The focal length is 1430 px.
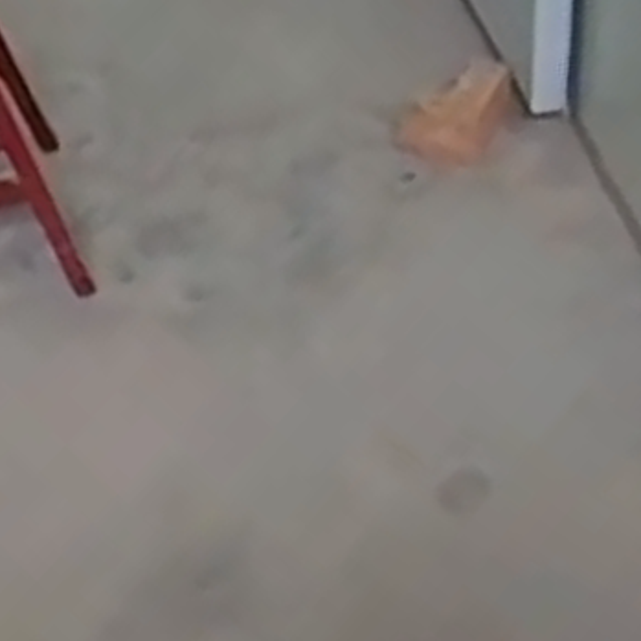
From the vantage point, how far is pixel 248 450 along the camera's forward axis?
5.468 ft

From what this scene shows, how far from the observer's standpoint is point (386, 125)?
1.994m

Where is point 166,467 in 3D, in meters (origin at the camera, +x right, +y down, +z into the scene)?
(-0.182, 0.173, 1.691)

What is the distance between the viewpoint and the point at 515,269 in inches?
76.22

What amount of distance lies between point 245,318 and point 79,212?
34.6cm

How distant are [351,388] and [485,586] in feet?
0.907

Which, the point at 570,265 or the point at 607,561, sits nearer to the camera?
the point at 607,561

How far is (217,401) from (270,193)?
0.497 metres

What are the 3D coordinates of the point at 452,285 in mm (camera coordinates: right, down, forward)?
(186, -49, 2010)

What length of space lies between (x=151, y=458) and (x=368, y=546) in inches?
11.23

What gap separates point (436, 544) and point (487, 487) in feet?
0.285

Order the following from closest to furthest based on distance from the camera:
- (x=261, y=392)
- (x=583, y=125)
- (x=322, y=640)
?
(x=322, y=640), (x=261, y=392), (x=583, y=125)

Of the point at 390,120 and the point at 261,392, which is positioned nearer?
the point at 261,392

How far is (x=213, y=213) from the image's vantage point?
2137mm

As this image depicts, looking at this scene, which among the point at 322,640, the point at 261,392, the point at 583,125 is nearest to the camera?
the point at 322,640

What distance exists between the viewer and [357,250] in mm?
2082

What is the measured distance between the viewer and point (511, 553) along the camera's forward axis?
1595 millimetres

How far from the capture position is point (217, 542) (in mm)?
1625

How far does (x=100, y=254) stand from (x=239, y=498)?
1.535ft

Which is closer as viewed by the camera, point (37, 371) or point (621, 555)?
point (621, 555)

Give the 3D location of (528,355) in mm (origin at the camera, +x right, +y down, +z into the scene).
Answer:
(288, 48, 1979)

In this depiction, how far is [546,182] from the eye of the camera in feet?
6.113

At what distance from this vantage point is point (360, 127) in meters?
2.023
